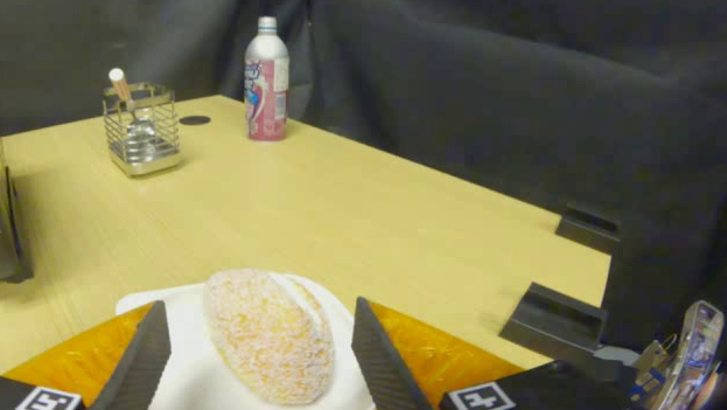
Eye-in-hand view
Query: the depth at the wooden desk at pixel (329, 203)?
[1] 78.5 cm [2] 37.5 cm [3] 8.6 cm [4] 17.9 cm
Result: 2
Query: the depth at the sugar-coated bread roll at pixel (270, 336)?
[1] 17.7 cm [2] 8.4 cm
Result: 1
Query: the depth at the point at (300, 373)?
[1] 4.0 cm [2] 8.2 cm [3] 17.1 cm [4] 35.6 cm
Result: 3
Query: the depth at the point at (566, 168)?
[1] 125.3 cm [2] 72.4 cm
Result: 2
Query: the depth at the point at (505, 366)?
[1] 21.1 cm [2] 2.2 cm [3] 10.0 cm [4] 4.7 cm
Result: 3
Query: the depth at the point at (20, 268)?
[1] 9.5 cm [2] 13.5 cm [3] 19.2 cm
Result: 3
